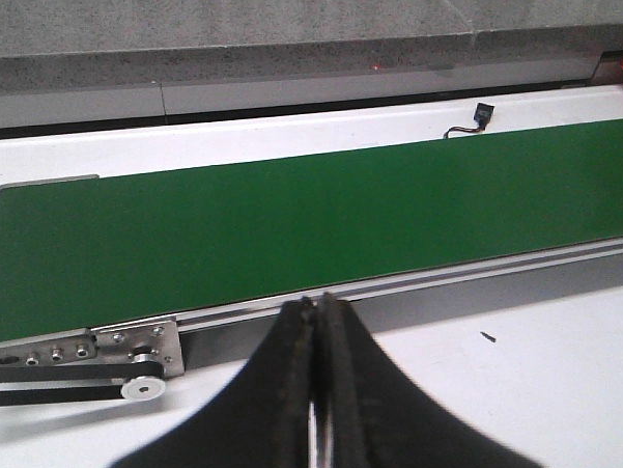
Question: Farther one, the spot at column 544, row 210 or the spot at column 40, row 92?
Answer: The spot at column 40, row 92.

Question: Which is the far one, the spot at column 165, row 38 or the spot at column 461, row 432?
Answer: The spot at column 165, row 38.

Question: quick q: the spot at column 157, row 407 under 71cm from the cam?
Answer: Yes.

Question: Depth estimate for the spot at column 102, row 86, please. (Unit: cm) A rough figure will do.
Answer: 55cm.

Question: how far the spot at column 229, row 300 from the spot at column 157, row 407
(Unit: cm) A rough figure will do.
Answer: 9cm.

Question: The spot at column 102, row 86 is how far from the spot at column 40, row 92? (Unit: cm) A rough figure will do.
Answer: 6cm.

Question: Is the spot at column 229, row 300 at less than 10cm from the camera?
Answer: No.

